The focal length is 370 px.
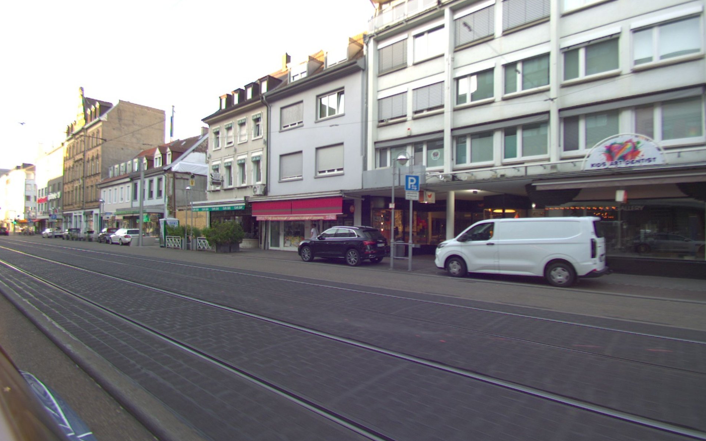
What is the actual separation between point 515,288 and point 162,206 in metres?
36.6

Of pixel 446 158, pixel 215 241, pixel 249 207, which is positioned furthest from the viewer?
pixel 249 207

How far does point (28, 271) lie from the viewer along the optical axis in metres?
11.9

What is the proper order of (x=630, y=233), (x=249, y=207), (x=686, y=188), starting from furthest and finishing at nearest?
(x=249, y=207) → (x=630, y=233) → (x=686, y=188)

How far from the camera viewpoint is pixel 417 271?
1409 cm

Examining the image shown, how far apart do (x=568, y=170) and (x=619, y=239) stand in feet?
9.85

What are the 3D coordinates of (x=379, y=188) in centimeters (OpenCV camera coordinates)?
(128, -151, 1765)

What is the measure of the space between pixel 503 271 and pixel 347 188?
450 inches

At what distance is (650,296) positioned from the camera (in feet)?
29.7

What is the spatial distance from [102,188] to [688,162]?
59625mm

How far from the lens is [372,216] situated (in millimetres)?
20128

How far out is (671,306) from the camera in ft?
25.7

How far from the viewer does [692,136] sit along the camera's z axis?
12.2 meters

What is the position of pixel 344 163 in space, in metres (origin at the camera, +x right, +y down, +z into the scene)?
(-0.49, -3.20, 21.31)

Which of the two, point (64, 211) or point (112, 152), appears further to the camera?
point (64, 211)

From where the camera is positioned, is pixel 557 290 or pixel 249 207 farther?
pixel 249 207

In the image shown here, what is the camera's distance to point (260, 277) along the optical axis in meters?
10.8

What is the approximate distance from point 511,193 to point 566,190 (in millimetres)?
4418

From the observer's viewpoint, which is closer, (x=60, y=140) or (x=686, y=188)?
(x=686, y=188)

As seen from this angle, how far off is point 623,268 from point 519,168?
17.0 ft

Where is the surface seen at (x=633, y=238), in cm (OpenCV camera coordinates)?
(1011, 62, 1346)

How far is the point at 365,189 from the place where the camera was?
18.3 meters

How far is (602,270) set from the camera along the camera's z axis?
1011cm
